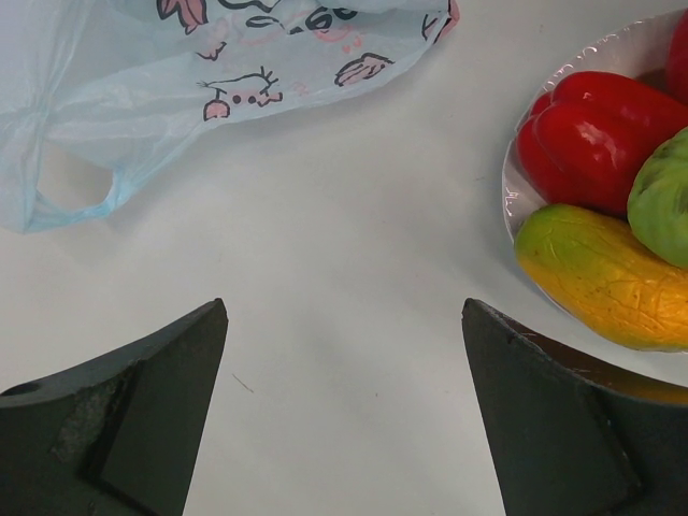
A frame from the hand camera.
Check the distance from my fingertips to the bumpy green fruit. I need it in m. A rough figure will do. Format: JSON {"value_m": 0.15}
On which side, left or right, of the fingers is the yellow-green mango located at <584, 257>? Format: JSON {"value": "right"}
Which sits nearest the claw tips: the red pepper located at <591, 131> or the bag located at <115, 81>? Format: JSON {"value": "red pepper"}
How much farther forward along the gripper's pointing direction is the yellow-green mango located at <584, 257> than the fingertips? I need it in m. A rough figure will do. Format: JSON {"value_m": 0.06}
